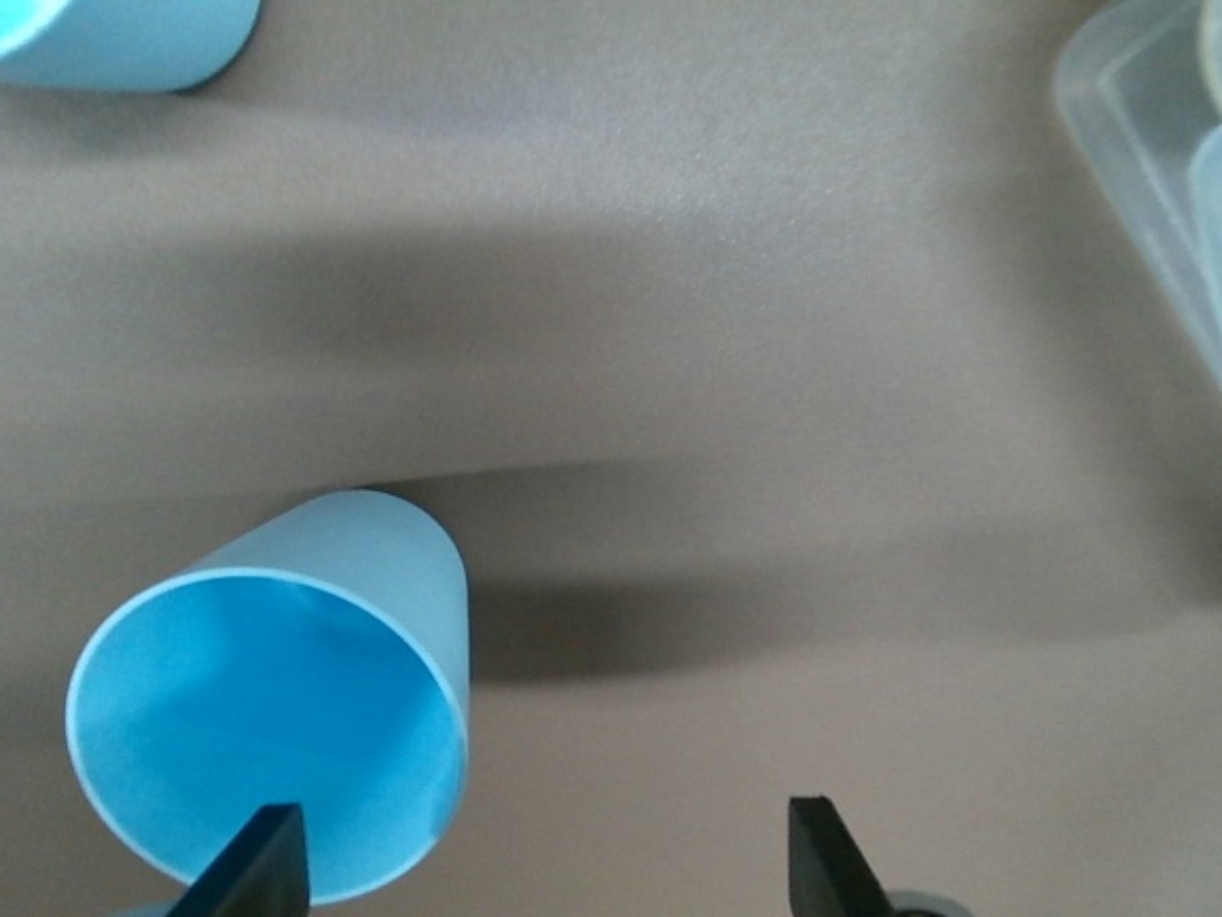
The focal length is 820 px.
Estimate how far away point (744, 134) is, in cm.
20.1
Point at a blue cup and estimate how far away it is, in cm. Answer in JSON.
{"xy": [291, 668], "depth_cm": 22.5}
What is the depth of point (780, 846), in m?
0.271
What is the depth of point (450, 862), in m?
0.268
